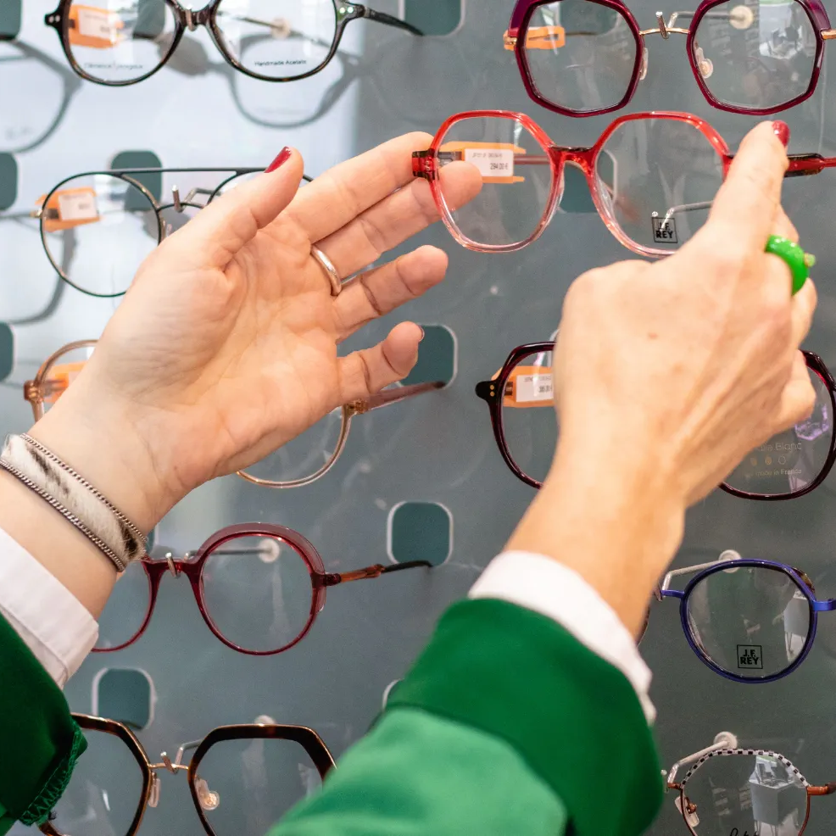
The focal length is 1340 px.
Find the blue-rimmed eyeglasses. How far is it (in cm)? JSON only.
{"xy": [755, 615], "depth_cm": 56.1}
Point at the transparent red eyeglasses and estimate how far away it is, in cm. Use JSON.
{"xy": [617, 169], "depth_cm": 55.2}
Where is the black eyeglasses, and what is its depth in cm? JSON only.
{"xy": [747, 480], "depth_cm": 56.1}
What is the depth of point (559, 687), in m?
0.364
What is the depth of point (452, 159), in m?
0.552
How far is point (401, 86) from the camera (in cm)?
60.0
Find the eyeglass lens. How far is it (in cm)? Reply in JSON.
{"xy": [791, 451], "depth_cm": 55.5}
